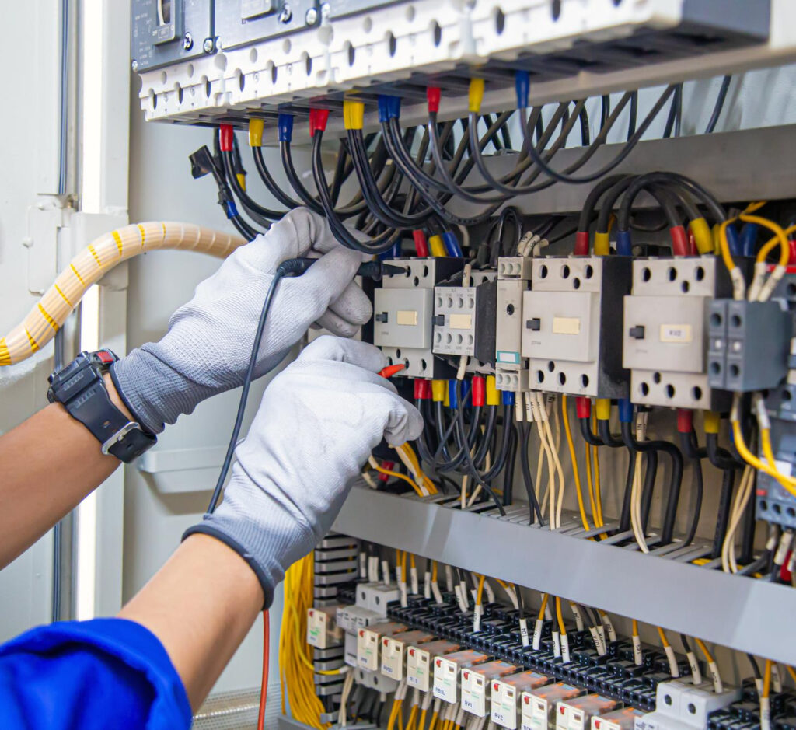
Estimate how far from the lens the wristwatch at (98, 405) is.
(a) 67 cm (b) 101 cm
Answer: (b)
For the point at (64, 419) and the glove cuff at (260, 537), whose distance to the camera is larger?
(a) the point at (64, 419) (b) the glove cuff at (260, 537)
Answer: (a)
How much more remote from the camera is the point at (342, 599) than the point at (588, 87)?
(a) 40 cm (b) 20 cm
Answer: (a)
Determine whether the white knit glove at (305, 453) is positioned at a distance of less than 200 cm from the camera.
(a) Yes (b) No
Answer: (a)
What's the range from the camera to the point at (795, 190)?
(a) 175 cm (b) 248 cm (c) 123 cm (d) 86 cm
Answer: (d)
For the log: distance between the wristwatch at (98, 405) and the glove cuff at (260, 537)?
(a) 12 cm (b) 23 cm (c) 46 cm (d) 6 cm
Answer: (b)
